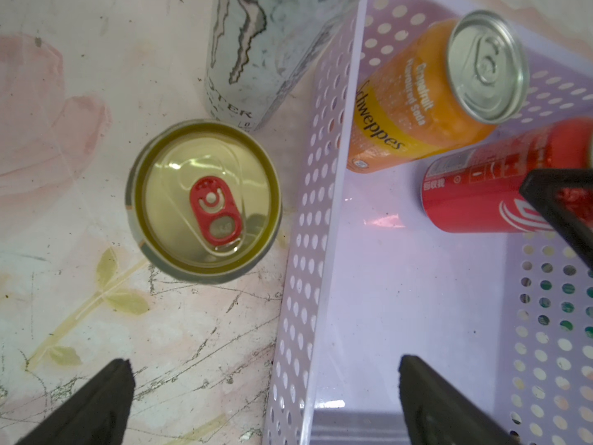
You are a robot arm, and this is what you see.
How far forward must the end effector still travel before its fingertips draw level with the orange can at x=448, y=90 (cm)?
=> roughly 8.6 centimeters
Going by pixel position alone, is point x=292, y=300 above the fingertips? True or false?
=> true
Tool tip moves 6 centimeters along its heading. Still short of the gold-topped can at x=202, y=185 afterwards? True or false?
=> false
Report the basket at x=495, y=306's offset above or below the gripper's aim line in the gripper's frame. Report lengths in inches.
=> down by 4.6 inches
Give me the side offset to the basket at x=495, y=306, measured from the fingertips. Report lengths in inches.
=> right by 9.2 inches
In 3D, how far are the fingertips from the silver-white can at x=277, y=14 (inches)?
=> roughly 4.6 inches
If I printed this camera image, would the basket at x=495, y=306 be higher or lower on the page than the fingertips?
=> higher
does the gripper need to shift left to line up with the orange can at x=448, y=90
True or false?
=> false
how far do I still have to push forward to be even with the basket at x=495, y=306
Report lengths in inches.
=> roughly 6.0 inches
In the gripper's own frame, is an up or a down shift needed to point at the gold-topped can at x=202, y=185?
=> up
